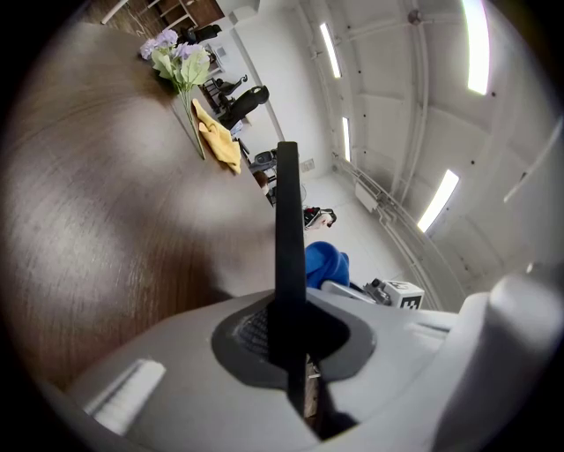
> Does point 388,158 or point 296,206 sit farther from the camera?
A) point 296,206
B) point 388,158
B)
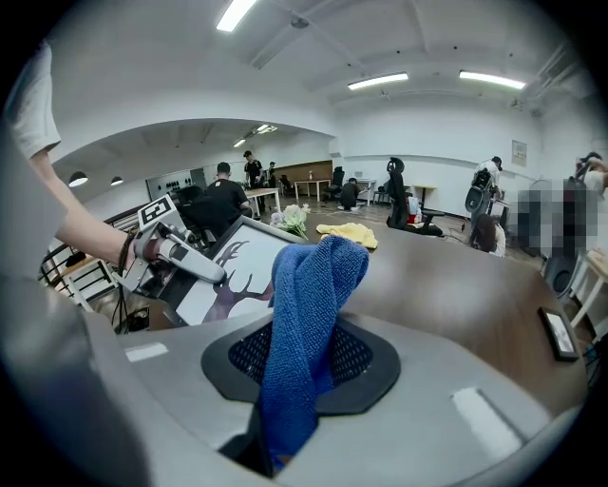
> Does point 353,146 or point 315,254 sit farther from the camera?
A) point 353,146
B) point 315,254
A)
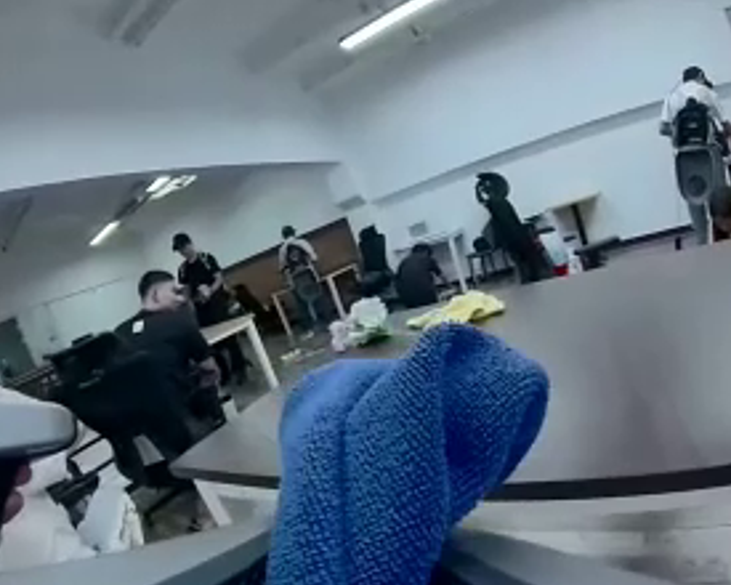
> Does point 78,179 or point 615,166 sit farther from the camera?
A) point 78,179
B) point 615,166
B)
